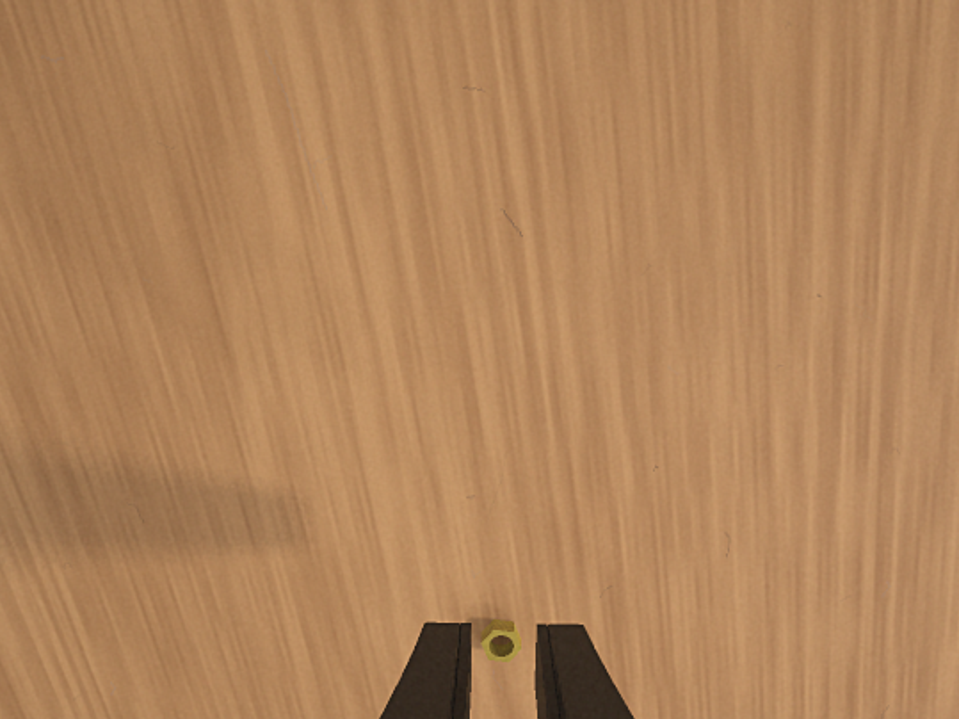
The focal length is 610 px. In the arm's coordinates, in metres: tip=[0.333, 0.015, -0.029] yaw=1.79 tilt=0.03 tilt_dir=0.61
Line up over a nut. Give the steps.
Nut: at (500, 650)
Going straight down, the gripper lands at: (499, 536)
Error right in the picture ≈ 0.001 m
Error up in the picture ≈ -0.033 m
Picture right, in the arm's axes = (cos(yaw), sin(yaw)) = (cos(1.79), sin(1.79)) = (-0.217, 0.976)
Picture up, in the arm's axes = (-sin(yaw), cos(yaw)) = (-0.976, -0.217)
Move = error right × picture right + error up × picture up = 0.001 × (-0.217, 0.976) + (-0.033) × (-0.976, -0.217) = (0.032, 0.008) m
Goal = tip + move = (0.333, 0.015) + (0.032, 0.008) = (0.365, 0.023) m
Distance to move = √(0.032² + 0.008²) = 0.033 m
Lined up before the move (within 0.02 m)? 0.033 ≥ 0.02, so no
